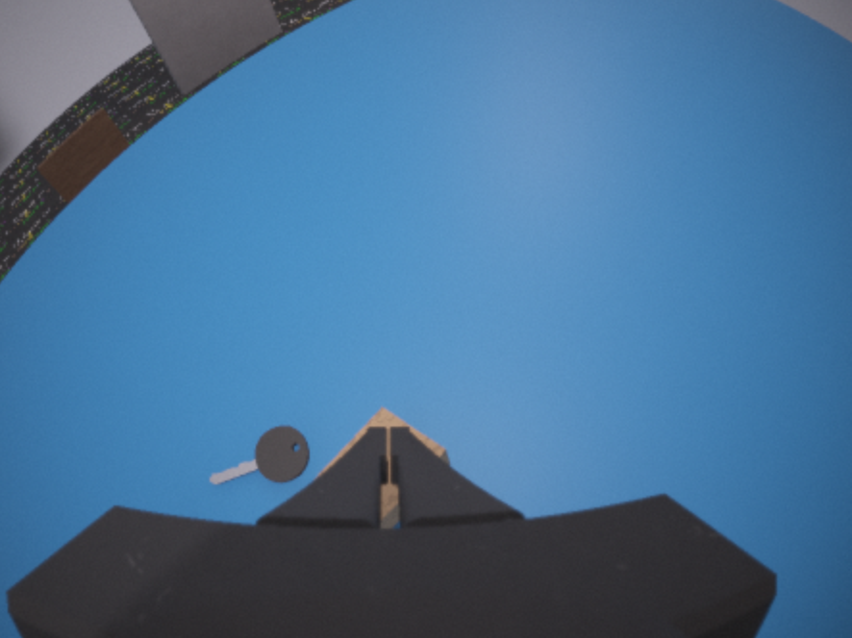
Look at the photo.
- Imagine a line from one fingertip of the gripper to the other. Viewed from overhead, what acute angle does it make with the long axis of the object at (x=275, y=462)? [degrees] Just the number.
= 29
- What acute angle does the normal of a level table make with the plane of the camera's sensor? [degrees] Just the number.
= 60
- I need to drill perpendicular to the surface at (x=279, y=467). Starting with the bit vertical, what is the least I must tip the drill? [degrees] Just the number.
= 0
